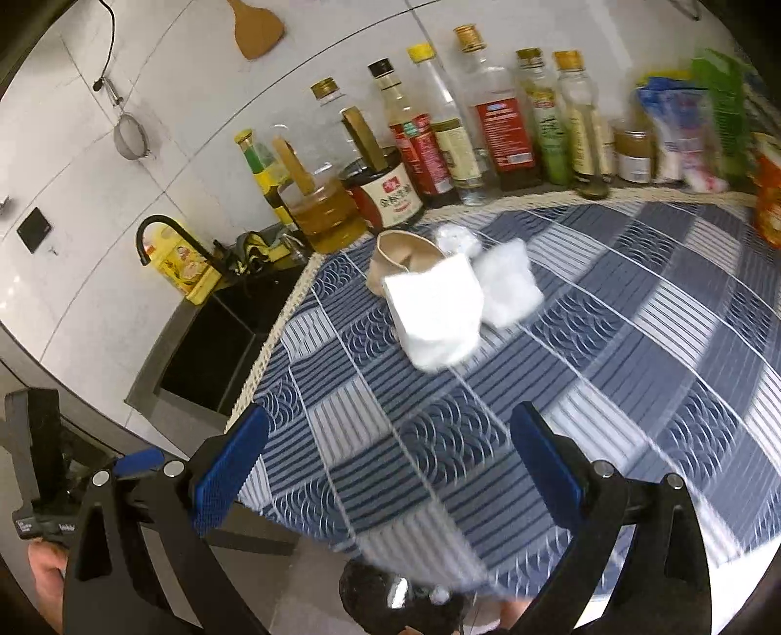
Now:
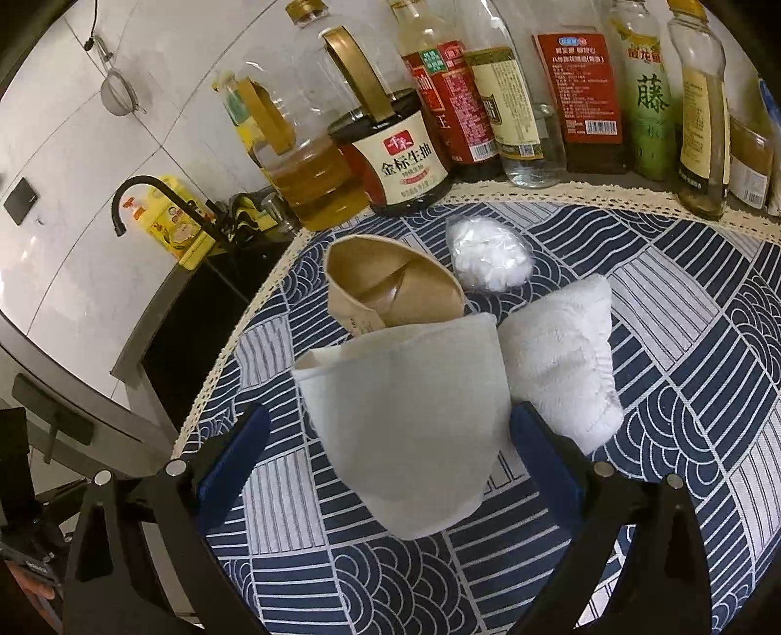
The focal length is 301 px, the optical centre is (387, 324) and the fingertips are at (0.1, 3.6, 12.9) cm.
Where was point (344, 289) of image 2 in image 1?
[390, 258]
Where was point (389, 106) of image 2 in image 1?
[384, 160]
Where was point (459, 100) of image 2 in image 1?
[428, 153]
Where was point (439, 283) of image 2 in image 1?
[431, 259]
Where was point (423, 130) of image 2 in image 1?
[405, 175]
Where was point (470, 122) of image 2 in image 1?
[435, 167]
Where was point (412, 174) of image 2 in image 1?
[400, 205]
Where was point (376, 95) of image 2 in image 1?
[376, 154]
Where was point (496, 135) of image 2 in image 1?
[452, 174]
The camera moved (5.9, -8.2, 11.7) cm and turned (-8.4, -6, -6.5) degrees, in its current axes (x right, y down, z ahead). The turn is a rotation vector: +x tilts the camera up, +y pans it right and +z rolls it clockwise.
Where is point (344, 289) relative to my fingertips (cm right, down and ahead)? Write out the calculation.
Match in image 1: (390, 258)
Lens distortion: small
Without the rotation = (390, 258) rotated by (8.4, 6, 6.5) degrees = (433, 212)
Disparity in x = 433 - 344 = 89 px
Pixels from centre = 433 - 387 = 46 px
Depth = (focal length · move right - pixels from centre · move ahead) / disparity = (301 · 5.9 - 46 · 11.7) / 89 = (1775.9 - 538.2) / 89 = 1237.7 / 89 = 13.9 cm
Right of the camera = (x - centre x) · depth / focal length = (344 - 387) · 13.9 / 301 = -2.0 cm
Down from the camera = (y - centre y) · depth / focal length = (289 - 324) · 13.9 / 301 = -1.6 cm
From the fingertips = (right, down, depth) - fingertips = (-2.0, -1.6, 13.9) - (0.1, 3.6, 12.9) = (-2.1, -5.2, 1.0) cm
If I closed now, would that point be between the fingertips? no
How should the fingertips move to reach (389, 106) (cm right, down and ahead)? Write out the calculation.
Match in image 1: (384, 160)
Lens distortion: too large to triangulate
Estimated depth ≈ 20.8 cm
Right of the camera ≈ 0.2 cm
Down from the camera ≈ -18.6 cm
From the fingertips = (right, down, depth) - fingertips = (0.2, -18.6, 20.8) - (0.1, 3.6, 12.9) = (0.1, -22.2, 7.9) cm
If I closed now, would that point be between the fingertips? no
